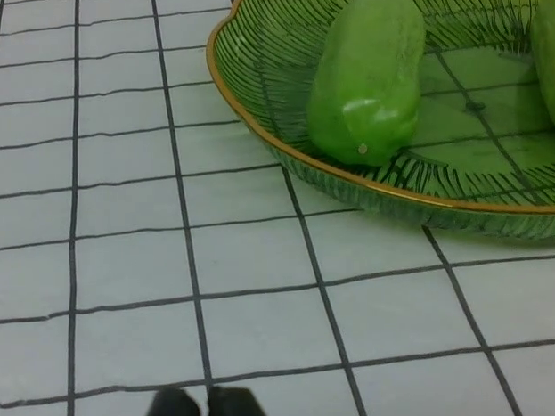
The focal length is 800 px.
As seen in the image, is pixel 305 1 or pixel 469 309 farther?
pixel 305 1

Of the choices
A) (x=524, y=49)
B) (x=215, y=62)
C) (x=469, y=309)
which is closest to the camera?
(x=469, y=309)

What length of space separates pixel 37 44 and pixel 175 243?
197mm

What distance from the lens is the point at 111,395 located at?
265mm

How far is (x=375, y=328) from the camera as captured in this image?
29.1 centimetres

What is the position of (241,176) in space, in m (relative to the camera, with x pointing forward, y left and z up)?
(0.360, 0.016, 0.014)

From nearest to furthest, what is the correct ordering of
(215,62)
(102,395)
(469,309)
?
(102,395)
(469,309)
(215,62)

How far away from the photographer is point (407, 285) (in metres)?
0.31

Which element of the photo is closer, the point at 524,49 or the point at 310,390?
the point at 310,390

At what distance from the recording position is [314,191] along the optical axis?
1.154 feet

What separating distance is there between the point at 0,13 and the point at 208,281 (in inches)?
10.82

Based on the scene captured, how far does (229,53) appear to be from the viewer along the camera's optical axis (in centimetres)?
38.9

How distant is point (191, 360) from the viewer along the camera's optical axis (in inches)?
10.93

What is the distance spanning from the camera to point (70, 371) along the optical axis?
0.896 ft

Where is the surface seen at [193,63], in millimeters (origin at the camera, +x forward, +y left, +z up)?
(440, 46, 79)

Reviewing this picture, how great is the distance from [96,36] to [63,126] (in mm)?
93

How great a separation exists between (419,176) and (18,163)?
0.18 m

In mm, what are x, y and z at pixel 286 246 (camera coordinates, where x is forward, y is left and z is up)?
(324, -4, -15)

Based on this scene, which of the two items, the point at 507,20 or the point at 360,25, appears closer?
the point at 360,25

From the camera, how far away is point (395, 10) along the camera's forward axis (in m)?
0.38

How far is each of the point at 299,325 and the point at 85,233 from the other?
0.331ft

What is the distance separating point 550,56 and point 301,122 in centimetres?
11.1

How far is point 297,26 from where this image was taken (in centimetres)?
44.0
